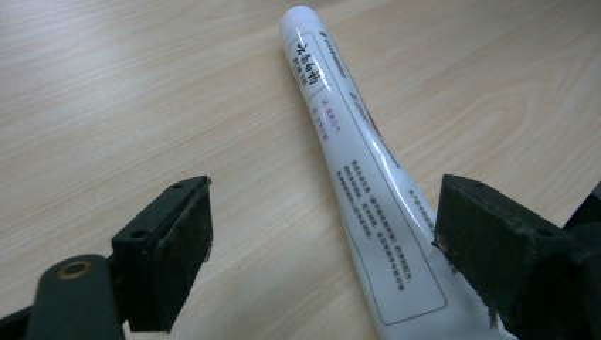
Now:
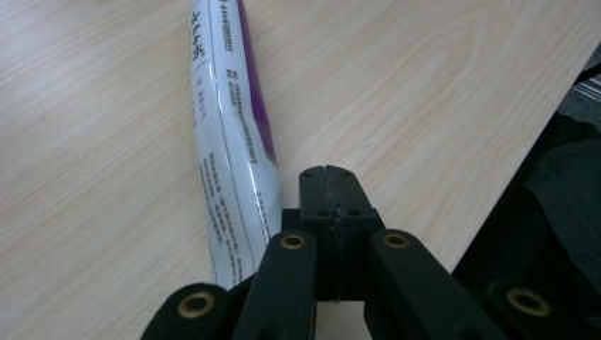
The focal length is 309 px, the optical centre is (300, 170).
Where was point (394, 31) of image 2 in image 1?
[456, 87]
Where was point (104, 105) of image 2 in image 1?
[199, 104]
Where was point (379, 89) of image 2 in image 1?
[440, 134]
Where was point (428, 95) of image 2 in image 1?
[484, 147]
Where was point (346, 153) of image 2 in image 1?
hidden
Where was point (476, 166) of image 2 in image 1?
hidden
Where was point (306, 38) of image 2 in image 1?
[379, 80]
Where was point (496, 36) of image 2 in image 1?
[547, 106]
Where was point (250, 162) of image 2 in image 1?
moved
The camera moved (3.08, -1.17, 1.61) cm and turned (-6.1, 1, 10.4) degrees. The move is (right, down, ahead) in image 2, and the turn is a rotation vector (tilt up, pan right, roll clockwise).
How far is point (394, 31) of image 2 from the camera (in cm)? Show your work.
Match in image 1: (456, 87)
Lens distortion: small
With the camera's turn undone = (456, 87) rotated by (6.1, -1, -10.4) degrees = (434, 24)
Parallax in x = 434 − 394 = 40 px
Pixels from centre = 434 − 300 = 134 px
Depth = (focal length × move right − pixels from centre × move ahead) / parallax = (309 × 3.08 − 134 × 1.61) / 40 = (951.72 − 215.74) / 40 = 735.98 / 40 = 18.4 cm
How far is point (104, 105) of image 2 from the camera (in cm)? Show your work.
Match in image 1: (199, 104)
Lens distortion: small
With the camera's turn undone = (199, 104) rotated by (6.1, -1, -10.4) degrees = (177, 89)
Parallax in x = 177 − 104 = 73 px
Pixels from centre = 177 − 300 = -123 px
Depth = (focal length × move right − pixels from centre × move ahead) / parallax = (309 × 3.08 − (-123) × 1.61) / 73 = (951.72 − (-198.03)) / 73 = 1149.75 / 73 = 15.8 cm
